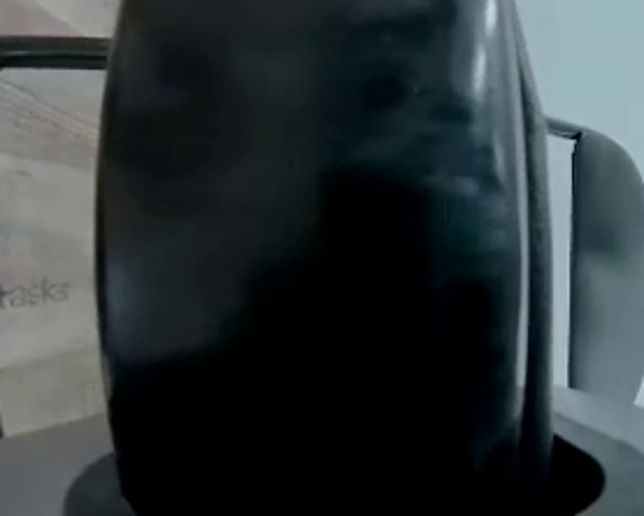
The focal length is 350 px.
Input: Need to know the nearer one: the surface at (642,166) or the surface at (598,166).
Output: the surface at (598,166)
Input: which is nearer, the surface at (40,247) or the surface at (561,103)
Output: the surface at (40,247)
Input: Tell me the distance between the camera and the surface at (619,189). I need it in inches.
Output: 14.6 in
